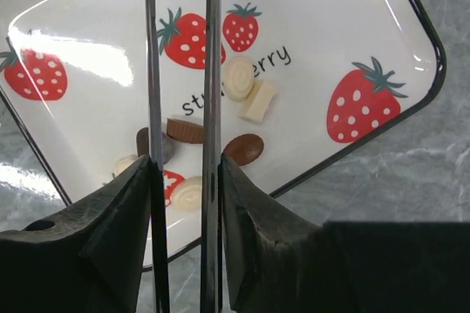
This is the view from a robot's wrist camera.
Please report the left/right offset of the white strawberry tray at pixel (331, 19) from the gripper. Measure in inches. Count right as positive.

5.0

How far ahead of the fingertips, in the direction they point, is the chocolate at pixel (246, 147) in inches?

3.4

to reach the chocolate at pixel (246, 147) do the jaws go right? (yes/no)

Yes.

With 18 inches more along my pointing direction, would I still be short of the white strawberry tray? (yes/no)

No.

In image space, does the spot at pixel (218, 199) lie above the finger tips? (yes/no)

No.

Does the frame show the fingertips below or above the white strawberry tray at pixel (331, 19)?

Below.

